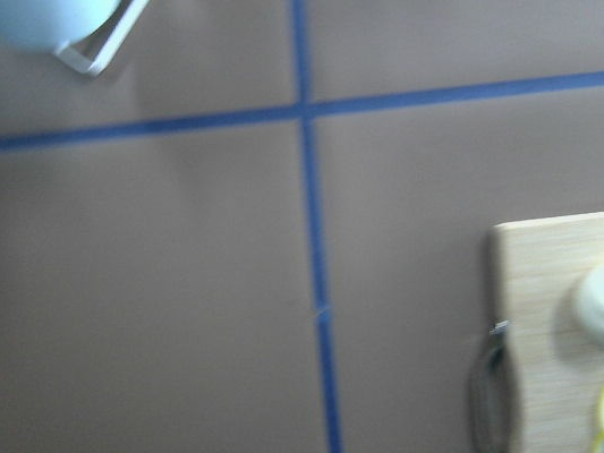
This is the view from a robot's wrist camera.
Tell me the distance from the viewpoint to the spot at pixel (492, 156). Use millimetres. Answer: 352 millimeters.
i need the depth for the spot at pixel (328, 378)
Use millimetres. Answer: 361 millimeters.
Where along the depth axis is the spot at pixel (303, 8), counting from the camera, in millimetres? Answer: 346 millimeters.
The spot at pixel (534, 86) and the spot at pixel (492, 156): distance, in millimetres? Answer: 54 millimeters.
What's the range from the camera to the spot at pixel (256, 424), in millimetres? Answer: 363 millimeters.
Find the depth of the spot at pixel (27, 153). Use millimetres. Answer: 351 millimeters.
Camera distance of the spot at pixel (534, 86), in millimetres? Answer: 350 millimeters.
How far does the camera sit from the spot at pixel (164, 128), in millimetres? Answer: 350 millimeters.
